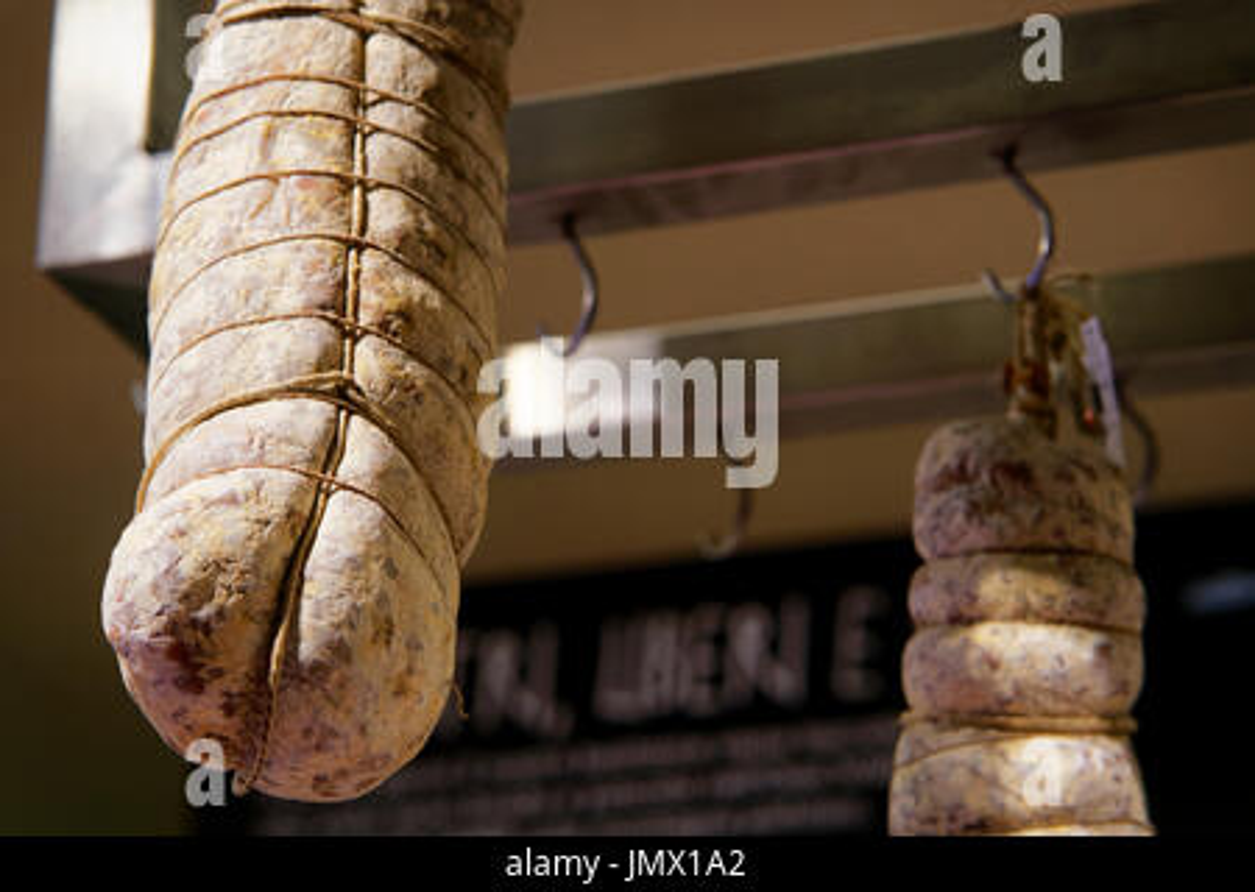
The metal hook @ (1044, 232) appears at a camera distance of 1.25 m.
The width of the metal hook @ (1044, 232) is 0.03 m.
